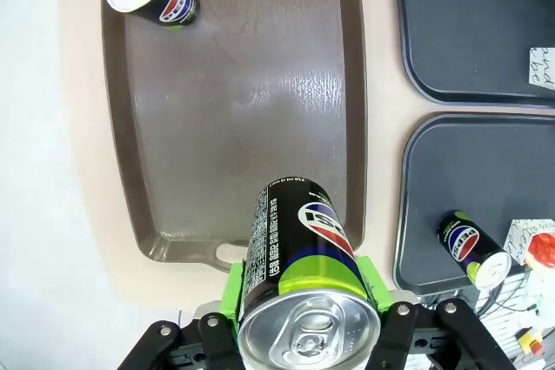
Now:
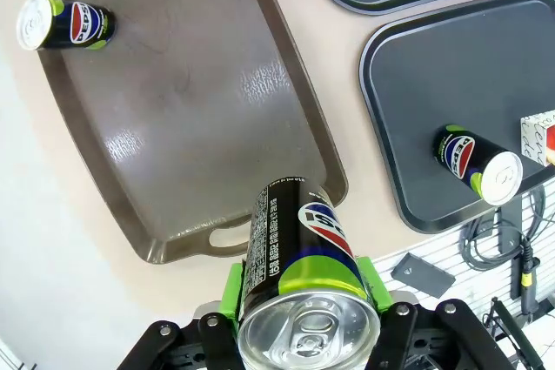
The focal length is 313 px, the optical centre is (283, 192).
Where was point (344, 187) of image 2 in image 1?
[361, 238]
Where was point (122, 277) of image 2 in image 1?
[107, 259]
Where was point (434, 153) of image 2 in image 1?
[438, 231]
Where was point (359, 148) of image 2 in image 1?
[379, 209]
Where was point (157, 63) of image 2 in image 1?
[228, 70]
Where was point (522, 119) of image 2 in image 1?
[513, 221]
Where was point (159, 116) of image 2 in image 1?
[210, 122]
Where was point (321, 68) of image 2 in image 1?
[374, 132]
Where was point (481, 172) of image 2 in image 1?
[480, 263]
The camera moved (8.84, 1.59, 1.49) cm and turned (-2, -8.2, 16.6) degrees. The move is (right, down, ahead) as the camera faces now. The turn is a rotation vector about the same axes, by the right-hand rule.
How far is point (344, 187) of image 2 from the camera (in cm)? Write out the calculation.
In image 1: (361, 238)
Lens distortion: small
Without the rotation = (361, 238) rotated by (2, 8.2, -16.6) degrees = (419, 197)
Shift in x = 419 − 344 = 75 px
Pixels from centre = 419 − 283 = 136 px
Depth = (focal length × move right − pixels from centre × move ahead) ÷ shift = (313 × 8.84 − 136 × 1.49) ÷ 75 = (2766.92 − 202.64) ÷ 75 = 2564.28 ÷ 75 = 34.2 cm
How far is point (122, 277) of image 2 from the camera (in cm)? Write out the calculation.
In image 1: (107, 259)
Lens distortion: too large to triangulate
Depth ≈ 44.3 cm
